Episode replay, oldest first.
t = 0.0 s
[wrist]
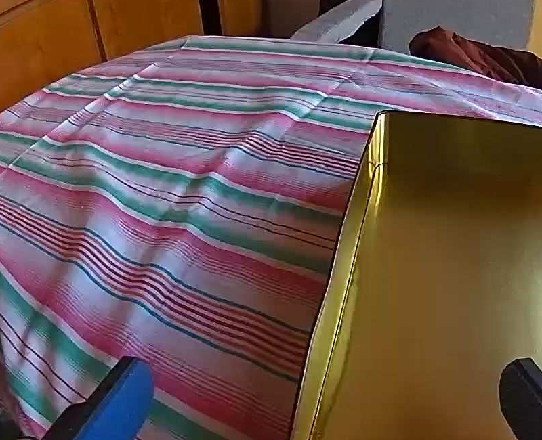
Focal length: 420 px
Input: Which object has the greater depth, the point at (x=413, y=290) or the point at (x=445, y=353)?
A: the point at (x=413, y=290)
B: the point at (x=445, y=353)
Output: A
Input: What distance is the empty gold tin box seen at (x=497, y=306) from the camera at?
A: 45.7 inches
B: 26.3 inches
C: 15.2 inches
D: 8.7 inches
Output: D
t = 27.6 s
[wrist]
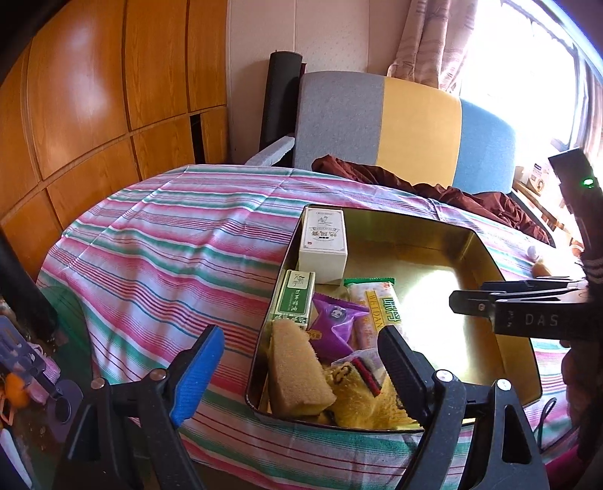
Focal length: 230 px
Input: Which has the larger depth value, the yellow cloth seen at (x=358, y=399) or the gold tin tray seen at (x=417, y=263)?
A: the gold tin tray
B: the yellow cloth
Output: A
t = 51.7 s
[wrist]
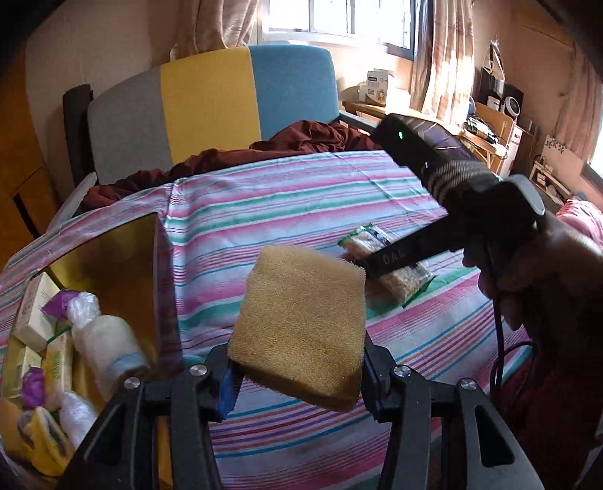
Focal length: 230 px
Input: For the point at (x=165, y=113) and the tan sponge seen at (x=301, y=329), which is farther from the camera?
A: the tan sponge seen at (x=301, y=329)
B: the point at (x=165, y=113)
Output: B
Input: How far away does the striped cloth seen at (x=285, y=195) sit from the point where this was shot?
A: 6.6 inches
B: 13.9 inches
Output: B
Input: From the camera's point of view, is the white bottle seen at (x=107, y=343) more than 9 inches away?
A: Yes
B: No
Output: B
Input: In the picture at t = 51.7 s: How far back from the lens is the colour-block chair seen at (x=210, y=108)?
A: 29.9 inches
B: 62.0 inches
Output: A
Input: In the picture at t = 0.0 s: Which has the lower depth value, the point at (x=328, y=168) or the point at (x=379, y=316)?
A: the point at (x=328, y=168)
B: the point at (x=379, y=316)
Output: B
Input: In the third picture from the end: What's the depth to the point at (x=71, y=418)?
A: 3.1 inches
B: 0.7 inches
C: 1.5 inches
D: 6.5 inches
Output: A
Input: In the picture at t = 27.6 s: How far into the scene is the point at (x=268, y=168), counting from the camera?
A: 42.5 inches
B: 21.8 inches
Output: B
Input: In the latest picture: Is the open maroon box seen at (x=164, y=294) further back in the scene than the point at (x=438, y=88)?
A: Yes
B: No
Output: B
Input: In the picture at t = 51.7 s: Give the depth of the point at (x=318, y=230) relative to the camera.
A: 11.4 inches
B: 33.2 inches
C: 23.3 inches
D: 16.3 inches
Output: A
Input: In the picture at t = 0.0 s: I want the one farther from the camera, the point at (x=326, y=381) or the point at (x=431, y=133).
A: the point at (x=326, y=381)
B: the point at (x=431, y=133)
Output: B
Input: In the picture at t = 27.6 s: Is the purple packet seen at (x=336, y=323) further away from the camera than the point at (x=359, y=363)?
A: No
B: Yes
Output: B
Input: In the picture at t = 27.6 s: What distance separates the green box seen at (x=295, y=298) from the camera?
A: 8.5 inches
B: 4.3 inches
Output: A
